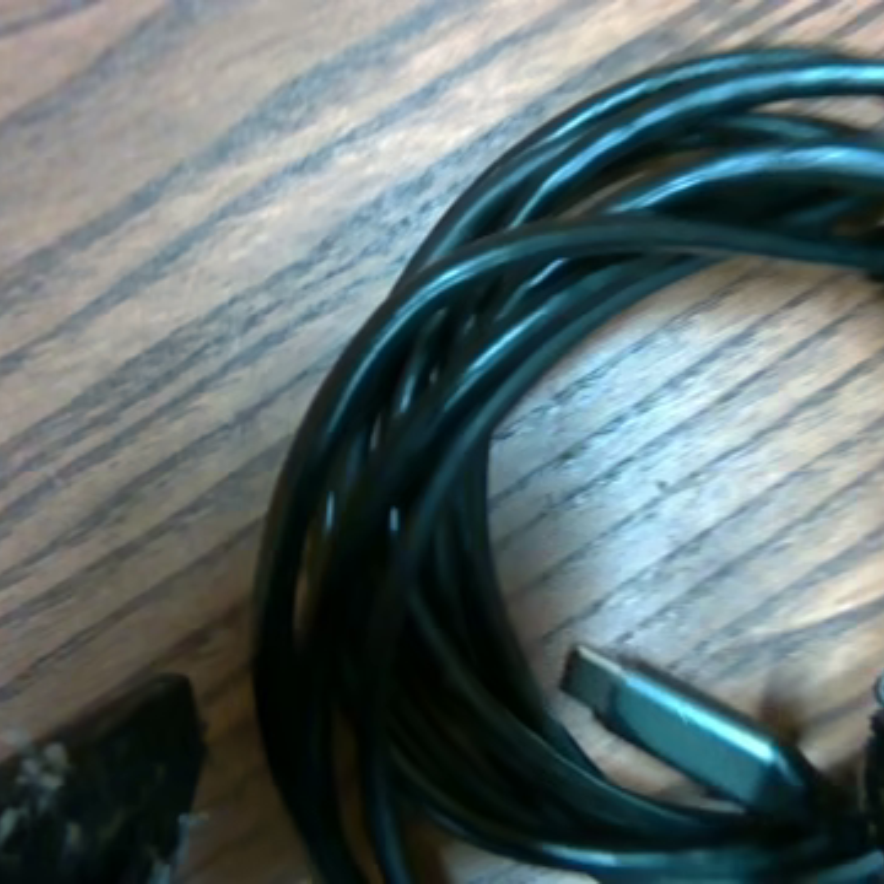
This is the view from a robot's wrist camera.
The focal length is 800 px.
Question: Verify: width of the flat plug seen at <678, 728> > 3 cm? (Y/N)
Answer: N

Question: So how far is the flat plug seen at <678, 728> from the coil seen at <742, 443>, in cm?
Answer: Roughly 4.1 cm.

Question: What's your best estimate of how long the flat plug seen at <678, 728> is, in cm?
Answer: Estimated 3.9 cm.

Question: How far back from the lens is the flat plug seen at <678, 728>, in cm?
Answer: That's 11.0 cm.

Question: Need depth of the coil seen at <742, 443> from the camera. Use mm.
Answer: Roughly 116 mm.

